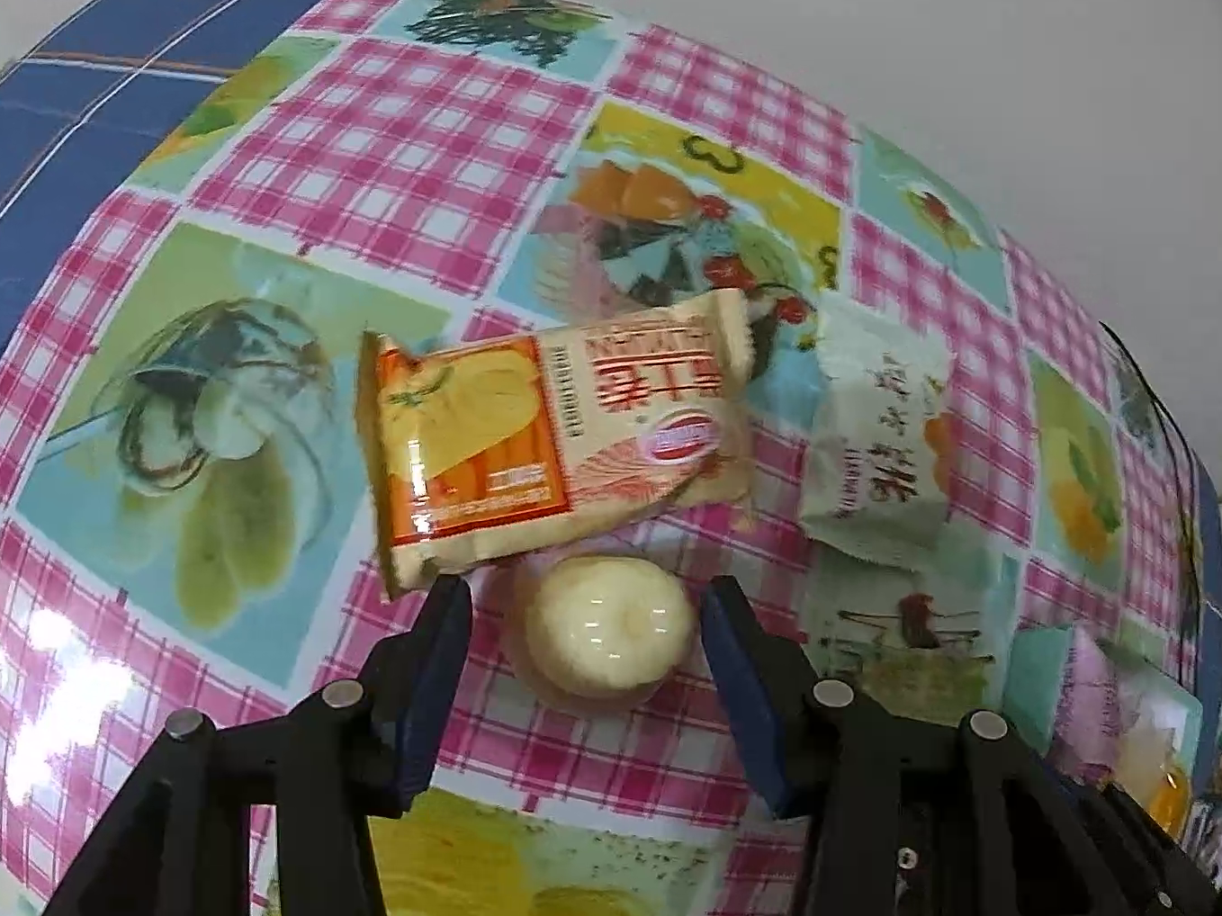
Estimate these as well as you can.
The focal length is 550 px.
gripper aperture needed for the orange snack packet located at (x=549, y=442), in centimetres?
4.9
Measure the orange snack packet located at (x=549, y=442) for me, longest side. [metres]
0.089
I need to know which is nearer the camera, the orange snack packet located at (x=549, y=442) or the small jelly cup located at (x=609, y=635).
small jelly cup
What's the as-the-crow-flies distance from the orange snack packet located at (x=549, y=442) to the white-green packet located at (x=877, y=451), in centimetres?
10.2
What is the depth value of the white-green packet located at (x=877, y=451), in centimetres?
15.2
